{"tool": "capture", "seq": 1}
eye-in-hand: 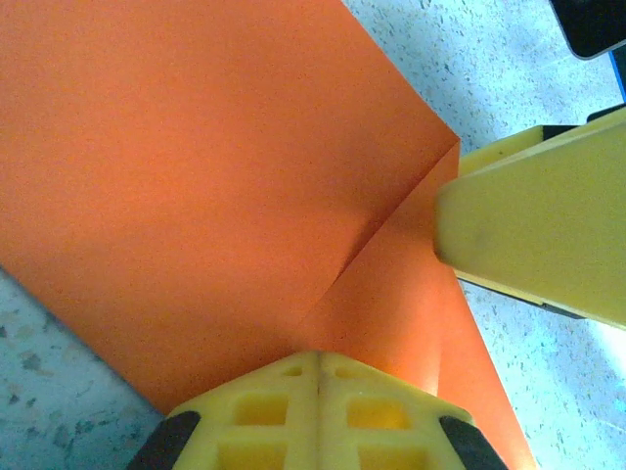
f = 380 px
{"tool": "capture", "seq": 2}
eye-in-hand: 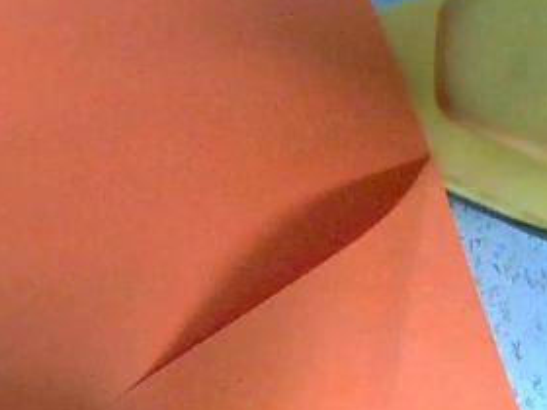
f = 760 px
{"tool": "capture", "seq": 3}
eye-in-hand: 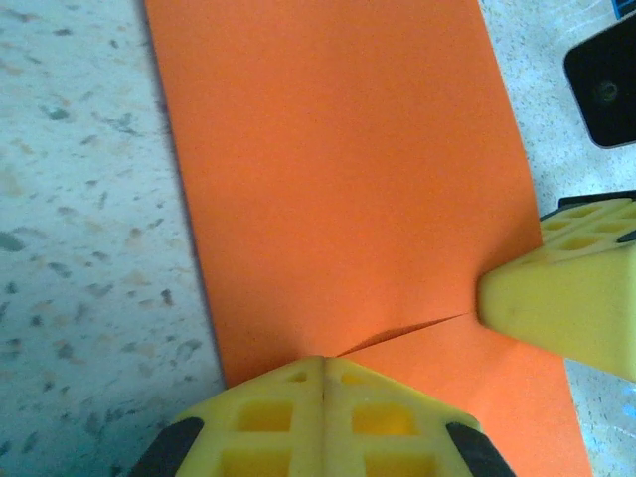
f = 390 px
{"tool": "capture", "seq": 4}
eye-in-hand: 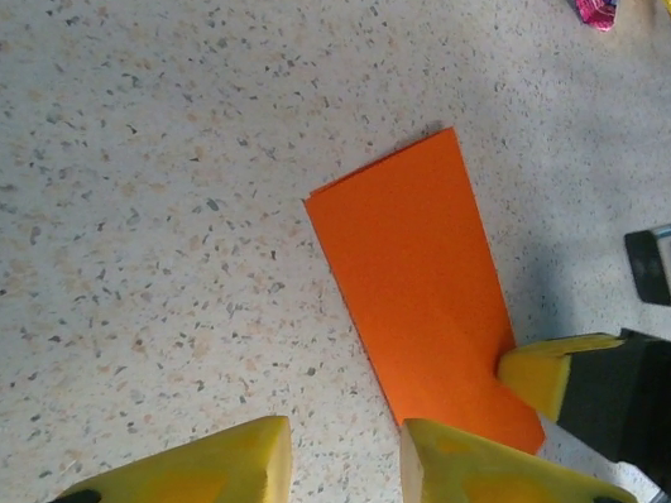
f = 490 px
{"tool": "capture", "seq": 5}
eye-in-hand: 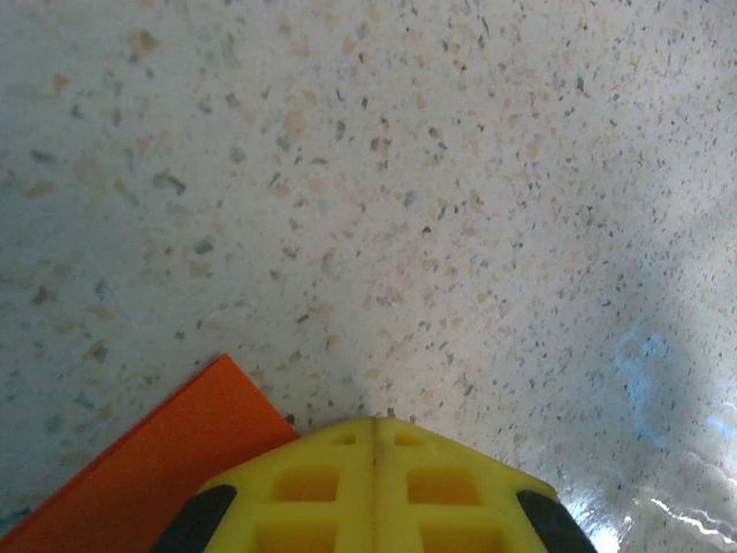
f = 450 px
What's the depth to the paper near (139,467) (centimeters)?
6.7
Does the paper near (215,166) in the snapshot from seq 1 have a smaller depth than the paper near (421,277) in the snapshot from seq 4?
Yes.
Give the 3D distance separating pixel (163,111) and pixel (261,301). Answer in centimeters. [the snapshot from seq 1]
5.0
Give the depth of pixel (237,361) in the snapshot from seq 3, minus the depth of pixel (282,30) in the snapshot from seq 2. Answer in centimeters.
-2.8
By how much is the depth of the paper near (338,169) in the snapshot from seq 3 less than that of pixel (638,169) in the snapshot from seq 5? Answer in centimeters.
4.1
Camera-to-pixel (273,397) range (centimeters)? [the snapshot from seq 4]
18.0
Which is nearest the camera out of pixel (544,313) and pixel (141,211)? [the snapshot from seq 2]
pixel (141,211)
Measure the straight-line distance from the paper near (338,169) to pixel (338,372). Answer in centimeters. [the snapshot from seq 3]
5.3
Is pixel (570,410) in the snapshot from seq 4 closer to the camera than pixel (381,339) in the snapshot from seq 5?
No.
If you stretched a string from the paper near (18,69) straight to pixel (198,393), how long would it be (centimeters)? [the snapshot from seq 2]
4.8
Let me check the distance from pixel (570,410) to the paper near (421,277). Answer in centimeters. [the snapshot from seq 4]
10.0
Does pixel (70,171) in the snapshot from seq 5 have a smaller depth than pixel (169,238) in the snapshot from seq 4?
Yes.
